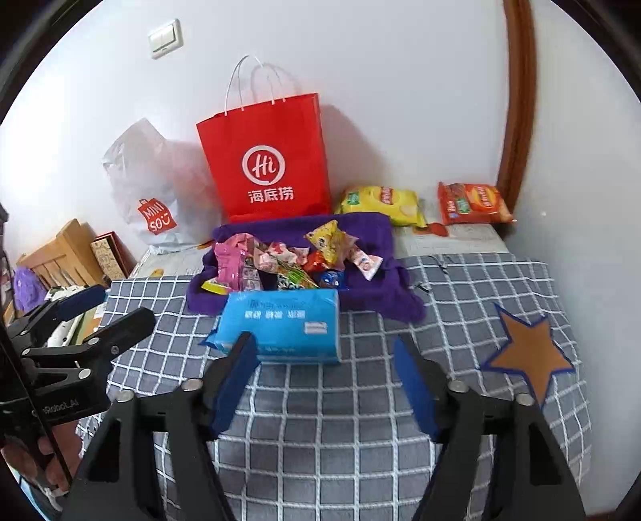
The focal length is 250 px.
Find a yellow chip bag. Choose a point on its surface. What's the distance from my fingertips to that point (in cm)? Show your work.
Where the fingertips would meet: pixel (327, 341), depth ≈ 12.9 cm
Yellow chip bag: pixel (399, 205), depth ≈ 49.5 cm
Ahead = object depth - fingertip depth = 49.5 - 12.9 = 36.6 cm
Right of the fingertips ≈ 15.6 cm
Down from the fingertips ≈ -17.9 cm
Straight-line distance = √(ahead² + right² + down²) = √(36.6² + 15.6² + (-17.9)²) = 43.6 cm
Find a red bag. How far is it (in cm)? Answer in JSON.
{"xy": [263, 150], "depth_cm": 40.5}
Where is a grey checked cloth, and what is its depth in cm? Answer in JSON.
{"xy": [319, 442], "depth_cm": 22.7}
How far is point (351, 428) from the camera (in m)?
0.238
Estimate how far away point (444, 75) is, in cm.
35.9
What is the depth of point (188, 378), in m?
0.296
